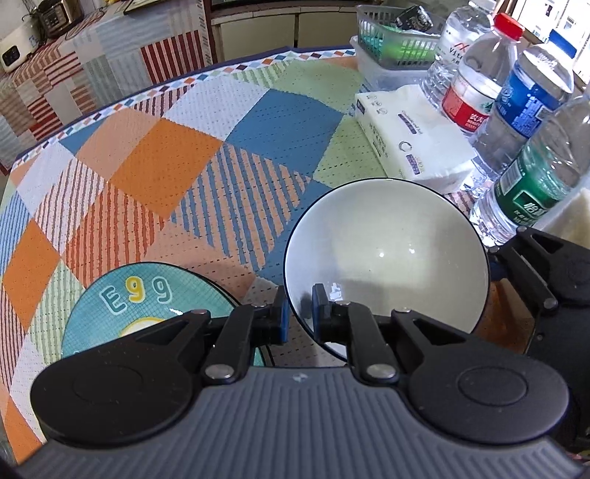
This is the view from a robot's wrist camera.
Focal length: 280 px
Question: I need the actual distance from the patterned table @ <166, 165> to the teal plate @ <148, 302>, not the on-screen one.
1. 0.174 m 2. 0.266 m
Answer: 1.

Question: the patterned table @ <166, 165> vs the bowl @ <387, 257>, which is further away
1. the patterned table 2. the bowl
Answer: 1.

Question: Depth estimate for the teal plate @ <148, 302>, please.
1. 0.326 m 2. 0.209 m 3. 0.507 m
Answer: 2.

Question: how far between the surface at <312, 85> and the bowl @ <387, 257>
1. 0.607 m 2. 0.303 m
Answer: 2.

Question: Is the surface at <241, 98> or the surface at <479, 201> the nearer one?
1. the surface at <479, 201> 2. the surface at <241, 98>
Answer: 1.

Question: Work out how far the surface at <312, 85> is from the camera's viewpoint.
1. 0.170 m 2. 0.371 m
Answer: 2.

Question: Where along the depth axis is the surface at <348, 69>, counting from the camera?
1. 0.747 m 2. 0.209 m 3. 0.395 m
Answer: 3.

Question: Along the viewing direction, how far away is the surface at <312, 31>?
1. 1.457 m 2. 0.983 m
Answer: 2.

